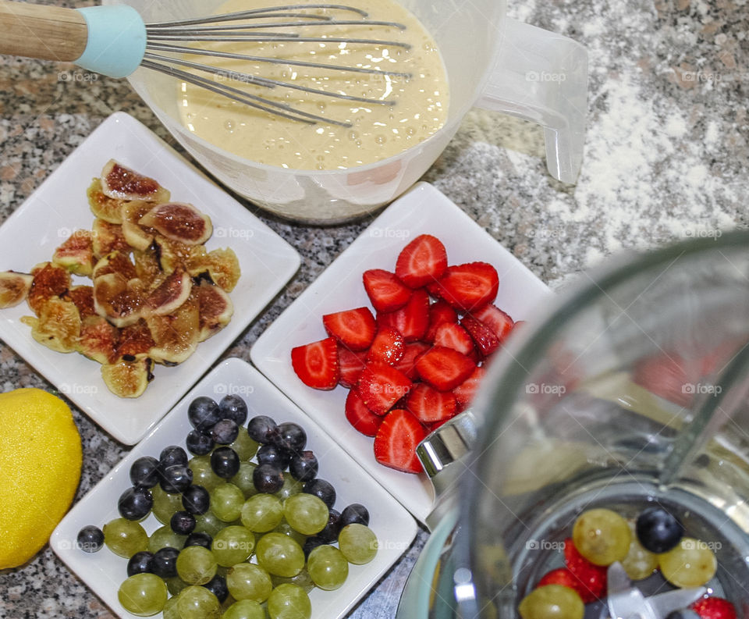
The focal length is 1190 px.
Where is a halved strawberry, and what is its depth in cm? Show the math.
Pixel: (399, 441)
Endpoints: (399, 408), (400, 470)
Apparent size = sqrt((400 - 399)^2 + (470 - 408)^2) = 62 px
Real size ≈ 3.1 cm
Depth = focal length * real size / apparent size = 1190 * 3.1 / 62 = 59.5 cm
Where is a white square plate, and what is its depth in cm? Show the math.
Pixel: (353, 295)
Endpoints: (315, 419), (456, 206)
Apparent size = sqrt((456 - 315)^2 + (419 - 206)^2) = 255 px
Real size ≈ 13.2 cm
Depth = focal length * real size / apparent size = 1190 * 13.2 / 255 = 61.6 cm
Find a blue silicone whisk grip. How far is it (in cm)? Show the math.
Pixel: (113, 40)
Endpoints: (111, 76), (114, 5)
Apparent size = sqrt((114 - 111)^2 + (76 - 5)^2) = 71 px
Real size ≈ 3.1 cm
Depth = focal length * real size / apparent size = 1190 * 3.1 / 71 = 52.0 cm
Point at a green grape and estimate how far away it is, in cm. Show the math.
Pixel: (601, 536)
Endpoints: (575, 521), (628, 552)
Apparent size = sqrt((628 - 575)^2 + (552 - 521)^2) = 61 px
Real size ≈ 2.4 cm
Depth = focal length * real size / apparent size = 1190 * 2.4 / 61 = 46.8 cm
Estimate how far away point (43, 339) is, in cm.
60.5
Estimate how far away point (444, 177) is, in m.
0.66
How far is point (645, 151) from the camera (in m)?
0.66
